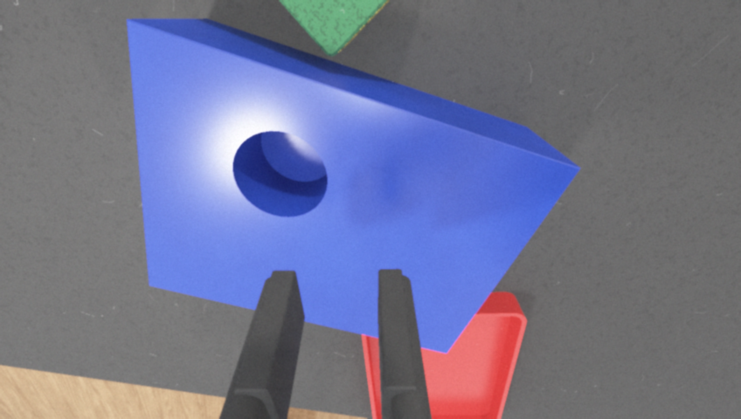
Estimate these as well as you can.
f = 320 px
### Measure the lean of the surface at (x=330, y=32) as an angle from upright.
roughly 90 deg

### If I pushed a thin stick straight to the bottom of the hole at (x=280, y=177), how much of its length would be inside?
roughly 3.7cm

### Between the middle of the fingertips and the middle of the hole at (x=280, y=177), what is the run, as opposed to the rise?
roughly 3.8cm

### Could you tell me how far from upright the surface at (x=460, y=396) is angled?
roughly 90 deg

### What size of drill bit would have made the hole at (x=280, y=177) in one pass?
roughly 4.1cm

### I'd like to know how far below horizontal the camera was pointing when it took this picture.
roughly 59 deg

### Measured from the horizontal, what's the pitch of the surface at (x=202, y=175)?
roughly 0 deg

